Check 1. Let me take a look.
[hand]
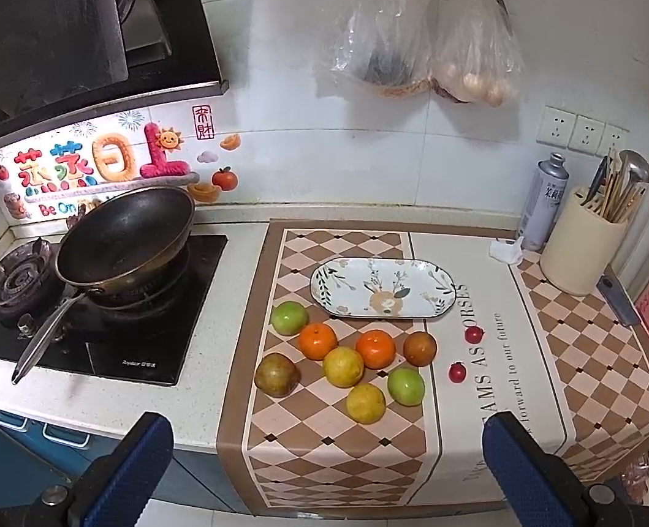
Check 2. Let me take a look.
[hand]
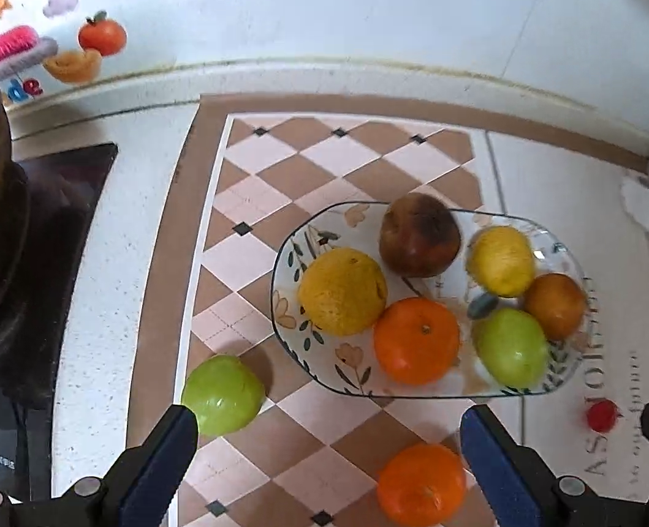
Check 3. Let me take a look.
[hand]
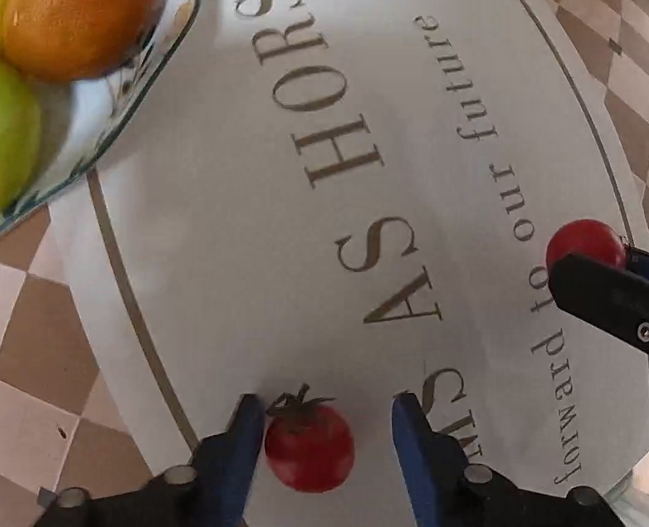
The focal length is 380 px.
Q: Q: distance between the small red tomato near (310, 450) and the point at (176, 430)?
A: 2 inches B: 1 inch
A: A
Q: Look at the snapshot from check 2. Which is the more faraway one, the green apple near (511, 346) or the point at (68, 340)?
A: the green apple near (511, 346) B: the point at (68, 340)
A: B
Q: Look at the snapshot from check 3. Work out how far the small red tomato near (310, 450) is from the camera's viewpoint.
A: 4 inches
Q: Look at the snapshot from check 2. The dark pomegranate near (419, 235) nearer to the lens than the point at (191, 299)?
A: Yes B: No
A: A
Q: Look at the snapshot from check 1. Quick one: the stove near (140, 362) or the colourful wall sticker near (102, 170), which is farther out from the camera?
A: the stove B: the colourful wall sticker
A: B
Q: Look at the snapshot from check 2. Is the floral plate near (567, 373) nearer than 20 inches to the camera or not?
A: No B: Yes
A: B
